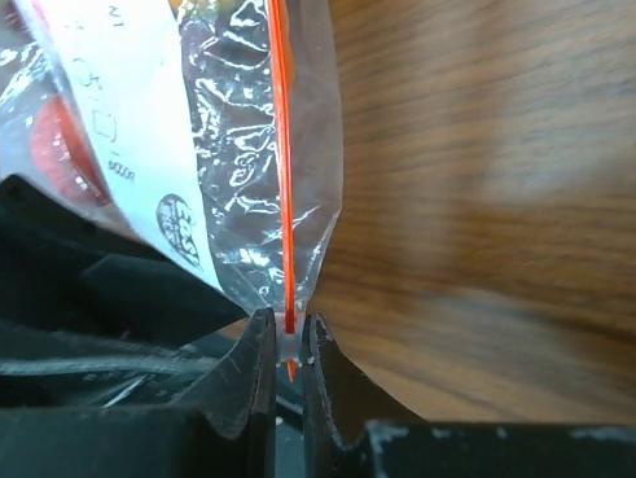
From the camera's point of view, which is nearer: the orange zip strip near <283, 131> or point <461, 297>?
orange zip strip near <283, 131>
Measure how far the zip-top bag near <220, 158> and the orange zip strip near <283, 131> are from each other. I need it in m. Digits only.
0.022
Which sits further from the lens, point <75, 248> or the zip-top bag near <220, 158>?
point <75, 248>
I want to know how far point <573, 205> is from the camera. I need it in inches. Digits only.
5.1
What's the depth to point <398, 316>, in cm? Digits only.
18.7
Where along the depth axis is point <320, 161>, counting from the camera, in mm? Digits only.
158
